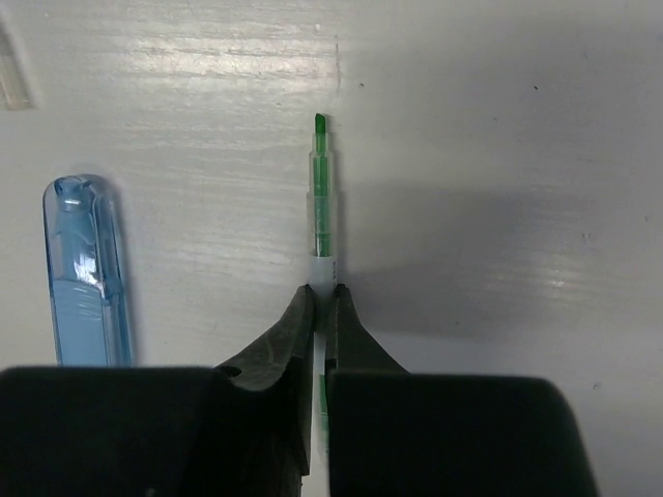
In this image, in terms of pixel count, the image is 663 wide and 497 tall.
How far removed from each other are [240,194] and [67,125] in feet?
0.206

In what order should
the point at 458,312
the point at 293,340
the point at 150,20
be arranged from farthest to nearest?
the point at 458,312, the point at 150,20, the point at 293,340

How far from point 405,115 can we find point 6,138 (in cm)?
13.7

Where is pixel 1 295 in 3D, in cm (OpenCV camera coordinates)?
(-13.9, 2.0, 16.5)

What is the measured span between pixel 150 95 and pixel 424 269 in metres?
0.108

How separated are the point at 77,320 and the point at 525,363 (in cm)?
16.9

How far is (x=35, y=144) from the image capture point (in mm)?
140

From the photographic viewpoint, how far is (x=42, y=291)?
162 mm

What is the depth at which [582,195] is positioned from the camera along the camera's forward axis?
128 millimetres

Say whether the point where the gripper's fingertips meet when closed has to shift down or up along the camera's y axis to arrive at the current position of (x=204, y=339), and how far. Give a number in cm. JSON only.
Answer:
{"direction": "down", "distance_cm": 1.8}

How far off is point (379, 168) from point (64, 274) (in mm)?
118

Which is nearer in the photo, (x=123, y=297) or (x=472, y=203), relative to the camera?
(x=472, y=203)

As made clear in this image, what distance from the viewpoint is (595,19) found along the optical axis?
0.365ft

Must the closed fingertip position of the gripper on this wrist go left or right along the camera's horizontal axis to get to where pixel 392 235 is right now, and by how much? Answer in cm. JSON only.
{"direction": "right", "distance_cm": 2.3}

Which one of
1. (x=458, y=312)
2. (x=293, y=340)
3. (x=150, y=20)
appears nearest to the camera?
(x=293, y=340)

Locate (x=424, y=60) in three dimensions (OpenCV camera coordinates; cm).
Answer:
(2.5, -5.5, 11.9)

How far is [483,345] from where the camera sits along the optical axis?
0.151 m

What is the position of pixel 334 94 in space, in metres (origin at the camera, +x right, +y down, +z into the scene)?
(-0.002, -0.046, 0.125)

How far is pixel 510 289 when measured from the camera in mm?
142

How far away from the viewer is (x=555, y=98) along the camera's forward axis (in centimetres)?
11.9

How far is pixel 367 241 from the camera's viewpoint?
14.1cm

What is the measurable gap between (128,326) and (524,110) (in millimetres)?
165

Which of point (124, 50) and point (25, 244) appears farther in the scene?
point (25, 244)

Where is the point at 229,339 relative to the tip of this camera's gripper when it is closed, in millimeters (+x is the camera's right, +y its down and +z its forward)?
(-38, 18, 12)

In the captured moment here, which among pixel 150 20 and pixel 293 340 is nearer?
pixel 293 340

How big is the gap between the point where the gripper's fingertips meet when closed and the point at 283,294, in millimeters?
16

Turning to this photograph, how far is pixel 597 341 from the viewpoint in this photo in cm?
14.6
